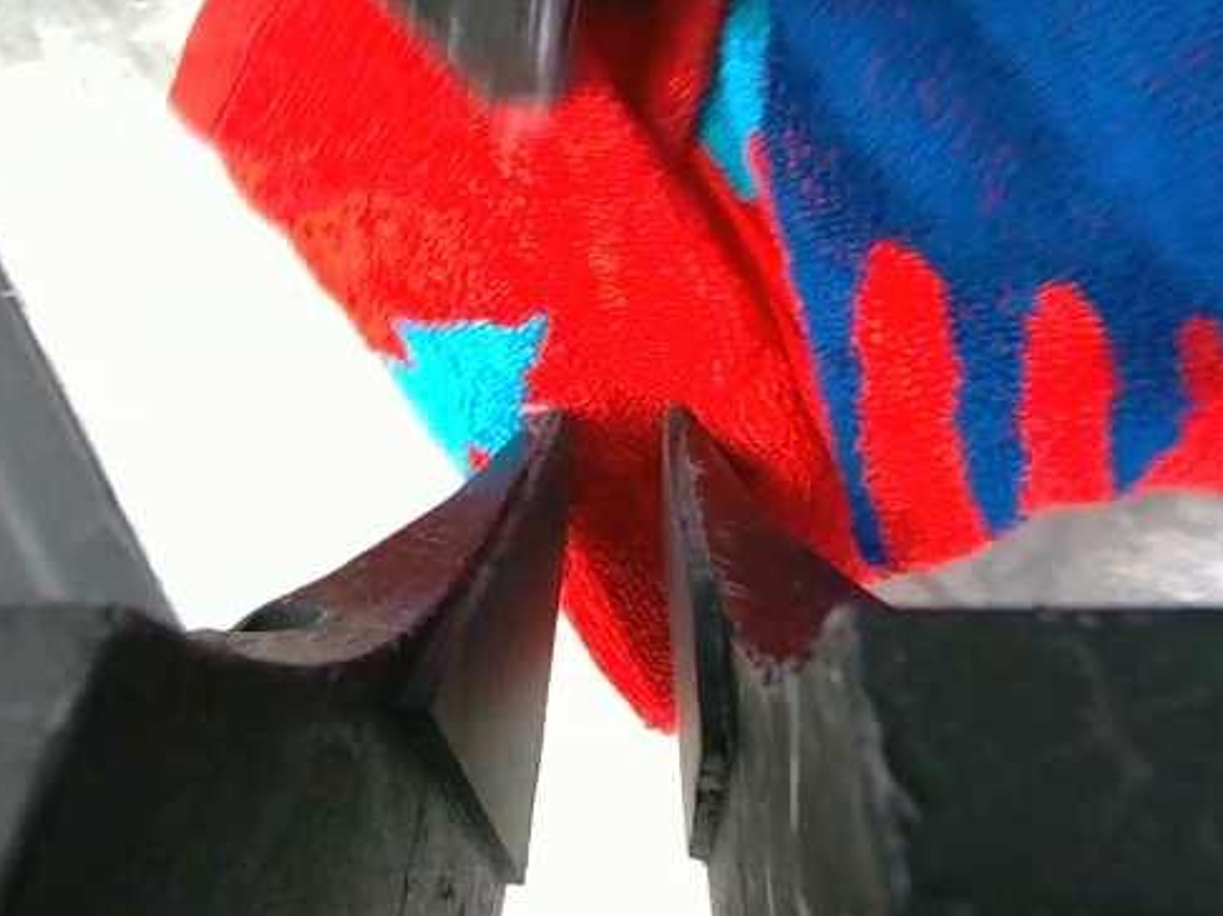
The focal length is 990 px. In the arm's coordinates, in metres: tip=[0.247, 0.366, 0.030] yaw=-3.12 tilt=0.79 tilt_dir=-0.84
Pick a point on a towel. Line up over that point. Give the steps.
Towel: at (995, 169)
Spot straight below the gripper: (614, 437)
Error right in the picture ~ 0.051 m
Error up in the picture ~ 0.044 m
Picture right, in the arm's axes = (cos(yaw), sin(yaw)) = (cos(-3.12), sin(-3.12)) = (-1.000, -0.022)
Picture up, in the arm's axes = (-sin(yaw), cos(yaw)) = (0.022, -1.000)
Move = error right * picture right + error up * picture up = 0.051 * (-1.000, -0.022) + 0.044 * (0.022, -1.000) = (-0.050, -0.045) m
Goal = tip + move = (0.247, 0.366) + (-0.050, -0.045) = (0.197, 0.321) m
Length of the move = sqrt((-0.050)**2 + (-0.045)**2) = 0.067 m
Lined up before the move (within 0.02 m)? 0.067 >= 0.02, so no
